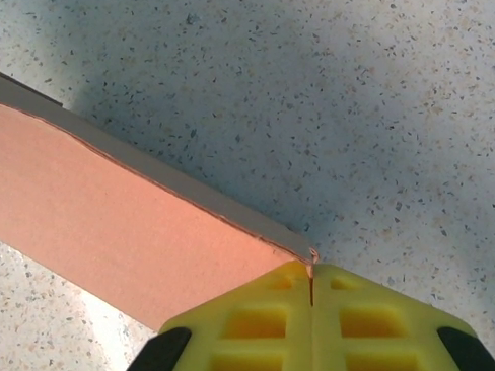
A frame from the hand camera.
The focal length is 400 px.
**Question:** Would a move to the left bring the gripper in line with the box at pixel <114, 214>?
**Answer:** yep

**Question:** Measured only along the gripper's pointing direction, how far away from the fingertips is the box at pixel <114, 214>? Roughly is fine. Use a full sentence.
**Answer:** The forward offset of the box at pixel <114, 214> from the gripper's fingertips along the gripper's pointing direction is 1 inch.

